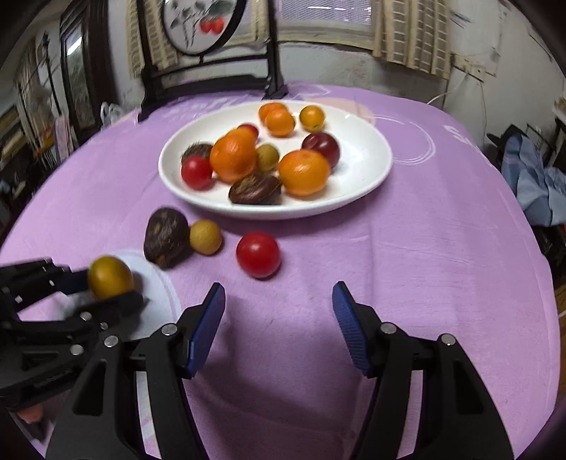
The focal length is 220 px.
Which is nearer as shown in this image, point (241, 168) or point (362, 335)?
point (362, 335)

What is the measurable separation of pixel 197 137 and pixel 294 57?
867 mm

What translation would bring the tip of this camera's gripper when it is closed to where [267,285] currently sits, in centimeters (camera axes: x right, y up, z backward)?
(-1.0, 0.0, -1.3)

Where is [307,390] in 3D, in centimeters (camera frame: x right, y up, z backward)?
(1.5, -8.8, -9.6)

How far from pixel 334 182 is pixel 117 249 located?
0.218 meters

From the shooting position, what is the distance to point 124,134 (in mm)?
350

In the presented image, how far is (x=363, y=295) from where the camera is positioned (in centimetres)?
13.2

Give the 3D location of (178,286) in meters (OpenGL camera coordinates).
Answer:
(-0.074, -0.040, -0.143)

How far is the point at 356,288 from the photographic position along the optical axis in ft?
0.445

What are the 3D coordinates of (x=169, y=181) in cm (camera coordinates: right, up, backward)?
(-9.7, 4.4, -17.0)

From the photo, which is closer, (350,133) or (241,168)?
(241,168)

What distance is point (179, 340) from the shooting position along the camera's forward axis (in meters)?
0.071

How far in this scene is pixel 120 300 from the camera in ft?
0.352

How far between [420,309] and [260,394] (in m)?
0.114

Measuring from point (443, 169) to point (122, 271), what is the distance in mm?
346

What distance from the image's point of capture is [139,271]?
0.148 m

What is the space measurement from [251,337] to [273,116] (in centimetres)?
24.5

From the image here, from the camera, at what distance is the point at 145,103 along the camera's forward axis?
0.410 meters

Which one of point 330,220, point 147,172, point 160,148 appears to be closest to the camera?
point 330,220

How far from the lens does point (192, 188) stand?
191mm

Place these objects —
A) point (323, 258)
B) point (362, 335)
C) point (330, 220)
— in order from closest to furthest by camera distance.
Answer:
point (362, 335), point (323, 258), point (330, 220)

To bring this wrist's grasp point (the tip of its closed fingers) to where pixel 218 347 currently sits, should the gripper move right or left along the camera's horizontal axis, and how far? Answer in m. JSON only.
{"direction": "left", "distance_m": 0.039}

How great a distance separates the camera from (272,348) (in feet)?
0.375

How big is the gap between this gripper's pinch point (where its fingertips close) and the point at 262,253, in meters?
0.026

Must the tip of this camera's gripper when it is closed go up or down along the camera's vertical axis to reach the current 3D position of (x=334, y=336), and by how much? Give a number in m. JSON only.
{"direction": "down", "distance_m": 0.026}

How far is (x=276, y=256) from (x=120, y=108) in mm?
1297

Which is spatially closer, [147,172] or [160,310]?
[160,310]
